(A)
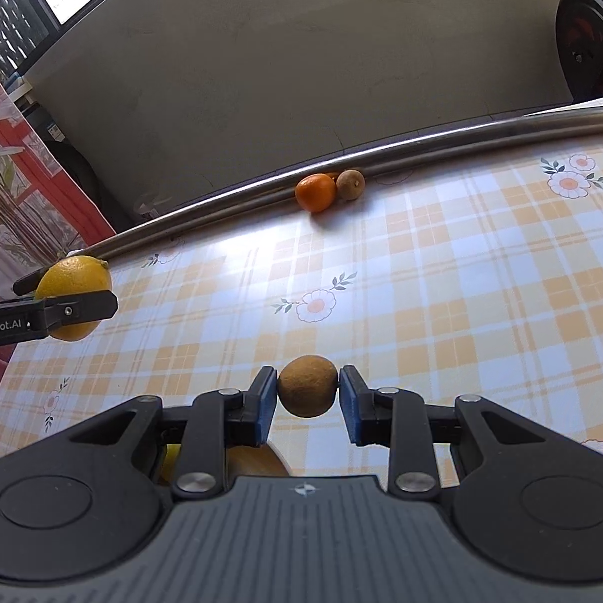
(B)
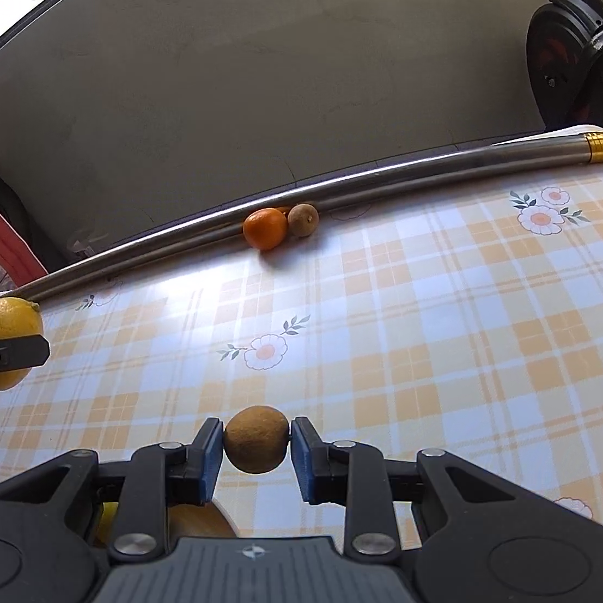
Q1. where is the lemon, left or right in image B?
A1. Left

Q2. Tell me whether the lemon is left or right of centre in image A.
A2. Left

